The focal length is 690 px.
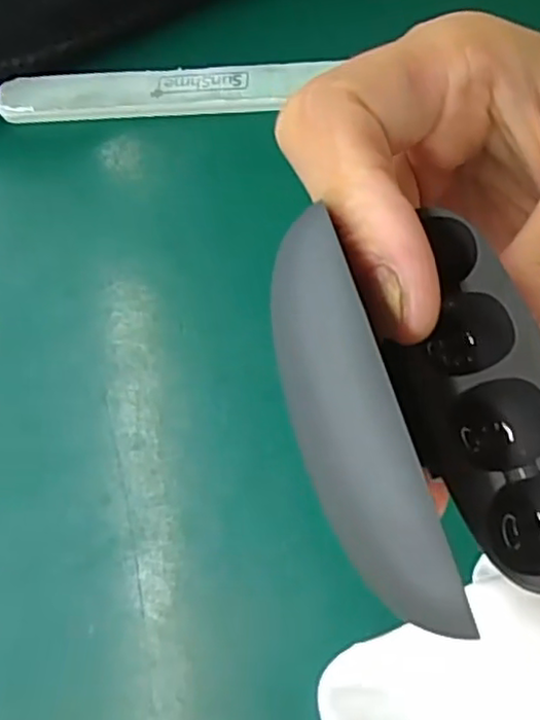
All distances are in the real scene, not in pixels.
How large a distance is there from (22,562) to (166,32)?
222 mm

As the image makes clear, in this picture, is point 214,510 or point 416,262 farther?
point 214,510

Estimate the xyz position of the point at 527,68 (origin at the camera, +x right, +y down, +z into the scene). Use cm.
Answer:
(5.3, -6.0, 13.3)

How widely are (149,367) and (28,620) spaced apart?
0.267 ft

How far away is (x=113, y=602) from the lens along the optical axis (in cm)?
21.5

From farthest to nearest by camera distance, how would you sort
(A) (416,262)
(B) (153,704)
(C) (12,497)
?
(C) (12,497)
(B) (153,704)
(A) (416,262)

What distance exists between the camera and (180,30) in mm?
302

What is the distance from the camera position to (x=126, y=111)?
280 millimetres

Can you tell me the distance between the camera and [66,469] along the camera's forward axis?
23.2cm

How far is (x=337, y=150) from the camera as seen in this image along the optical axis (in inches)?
4.48

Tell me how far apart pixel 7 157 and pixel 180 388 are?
13.1cm

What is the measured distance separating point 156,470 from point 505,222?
0.13 metres

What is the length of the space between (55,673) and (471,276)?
165 millimetres

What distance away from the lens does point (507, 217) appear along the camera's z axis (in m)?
0.18

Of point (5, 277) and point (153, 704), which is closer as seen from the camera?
point (153, 704)

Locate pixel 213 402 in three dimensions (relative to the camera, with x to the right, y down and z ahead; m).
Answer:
(-0.018, 0.013, 0.234)

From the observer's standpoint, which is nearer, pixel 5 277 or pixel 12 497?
pixel 12 497

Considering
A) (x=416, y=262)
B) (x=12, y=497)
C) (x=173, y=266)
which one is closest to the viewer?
(x=416, y=262)

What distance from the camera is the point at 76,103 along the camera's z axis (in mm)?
282

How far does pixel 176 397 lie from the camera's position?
0.24 metres

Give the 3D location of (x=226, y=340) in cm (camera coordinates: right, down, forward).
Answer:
(-1.4, -0.7, 24.2)

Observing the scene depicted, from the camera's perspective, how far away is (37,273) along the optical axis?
25.9 cm

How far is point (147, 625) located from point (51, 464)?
0.193 feet
